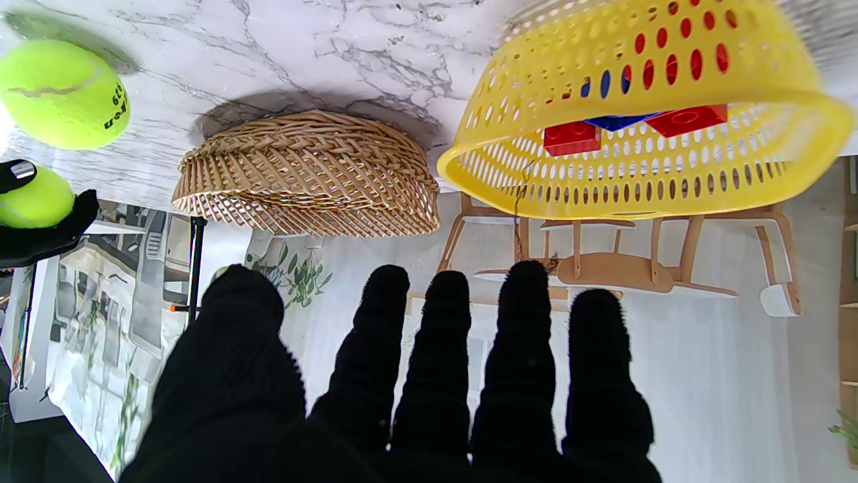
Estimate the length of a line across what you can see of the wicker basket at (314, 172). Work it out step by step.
Physical span ≈ 23.9 cm
Edges: (180, 167), (433, 178)
Apparent span = sqrt((433 - 180)^2 + (178 - 167)^2) = 253 px
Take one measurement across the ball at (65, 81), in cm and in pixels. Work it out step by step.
Physical span ≈ 6.3 cm
Edges: (65, 41), (65, 148)
Apparent span = 148 - 41 = 107 px
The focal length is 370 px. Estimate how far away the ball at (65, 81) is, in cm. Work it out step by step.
Distance from the camera = focal length * physical span / apparent span = 370 * 6.3 / 107 = 21.8 cm
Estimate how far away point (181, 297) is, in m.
1.329
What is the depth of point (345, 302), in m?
0.881
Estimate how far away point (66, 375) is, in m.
2.204
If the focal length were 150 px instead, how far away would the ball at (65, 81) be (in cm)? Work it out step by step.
Distance from the camera = focal length * physical span / apparent span = 150 * 6.3 / 107 = 8.8 cm
